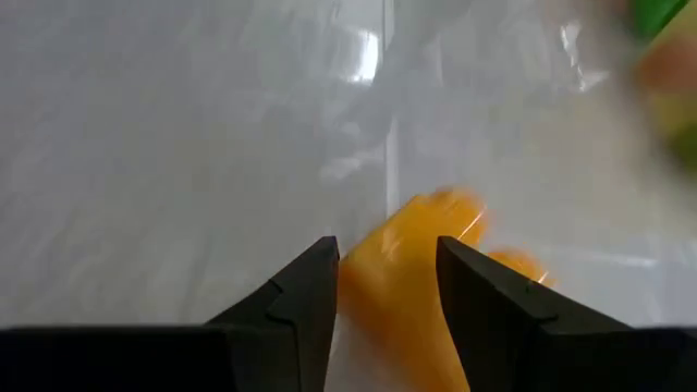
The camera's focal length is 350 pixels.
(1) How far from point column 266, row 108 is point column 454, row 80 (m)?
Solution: 0.115 m
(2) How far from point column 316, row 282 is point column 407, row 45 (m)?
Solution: 0.184 m
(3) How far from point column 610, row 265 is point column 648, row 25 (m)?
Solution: 0.209 m
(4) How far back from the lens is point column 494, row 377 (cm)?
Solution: 7.2 cm
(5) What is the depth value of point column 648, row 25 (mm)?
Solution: 267 mm
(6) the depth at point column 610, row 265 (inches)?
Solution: 7.0 in
